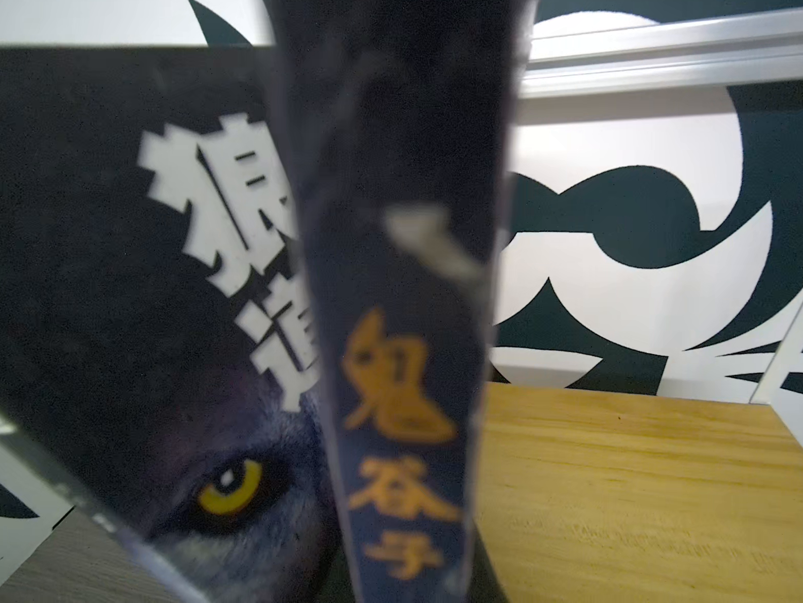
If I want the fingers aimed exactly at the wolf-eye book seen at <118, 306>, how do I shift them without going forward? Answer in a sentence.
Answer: Shift it 72 millimetres to the left and 49 millimetres up.
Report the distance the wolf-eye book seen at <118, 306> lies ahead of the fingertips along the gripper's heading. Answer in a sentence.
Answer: That'd be 11 millimetres.
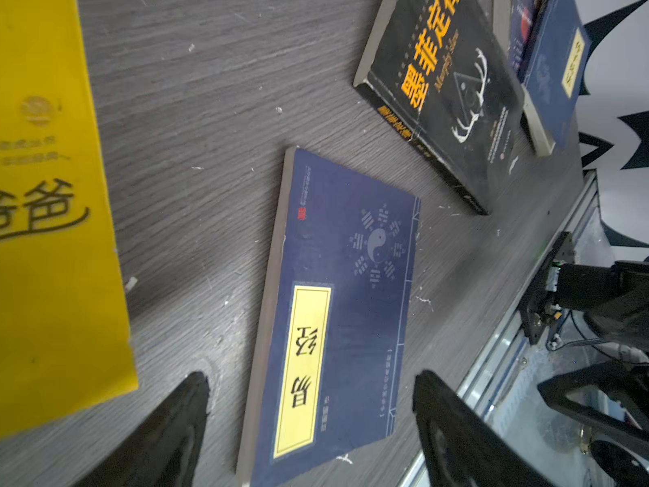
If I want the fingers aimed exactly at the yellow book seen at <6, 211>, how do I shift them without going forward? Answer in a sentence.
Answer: Shift it 102 millimetres to the left and 52 millimetres up.
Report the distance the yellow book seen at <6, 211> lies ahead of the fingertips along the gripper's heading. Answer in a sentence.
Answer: That'd be 26 millimetres.
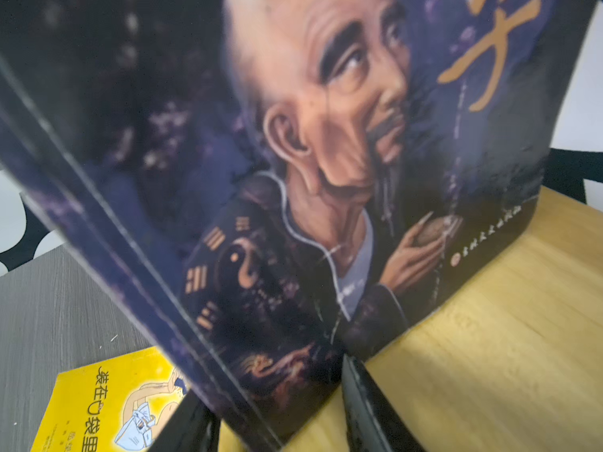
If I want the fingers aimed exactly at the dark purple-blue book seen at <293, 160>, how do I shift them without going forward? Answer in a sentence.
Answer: Shift it 3 millimetres to the right and 71 millimetres up.
